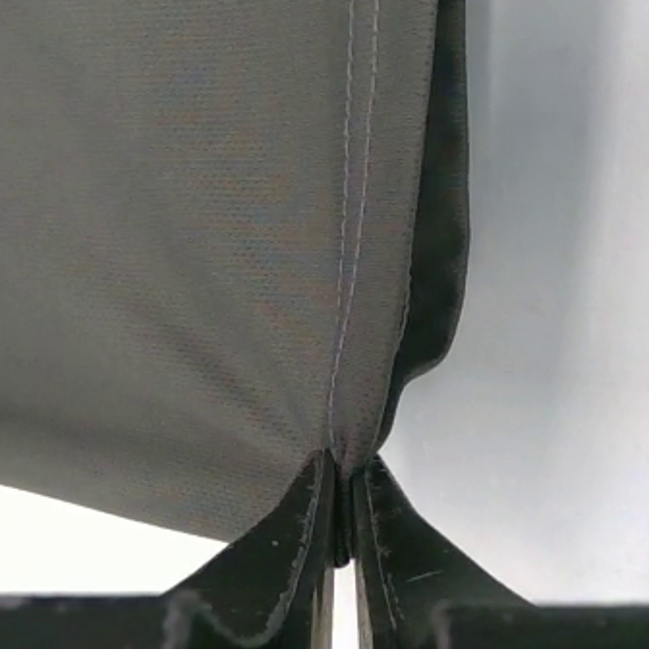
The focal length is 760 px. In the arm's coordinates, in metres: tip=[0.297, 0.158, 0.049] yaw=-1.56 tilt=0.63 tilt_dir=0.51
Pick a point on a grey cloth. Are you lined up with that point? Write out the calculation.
Grey cloth: at (74, 172)
Spot straight below the gripper: (392, 408)
Error right in the image ≈ -0.078 m
Error up in the image ≈ 0.053 m
Image right, in the arm's axes = (cos(yaw), sin(yaw)) = (cos(-1.56), sin(-1.56)) = (0.011, -1.000)
Image up, in the arm's axes = (-sin(yaw), cos(yaw)) = (1.000, 0.011)
Move = error right × image right + error up × image up = -0.078 × (0.011, -1.000) + 0.053 × (1.000, 0.011) = (0.052, 0.079) m
Target = tip + move = (0.297, 0.158) + (0.052, 0.079) = (0.349, 0.237) m
Distance to move = √(0.052² + 0.079²) = 0.095 m
Lined up (within 0.02 m)? 0.095 ≥ 0.02, so no
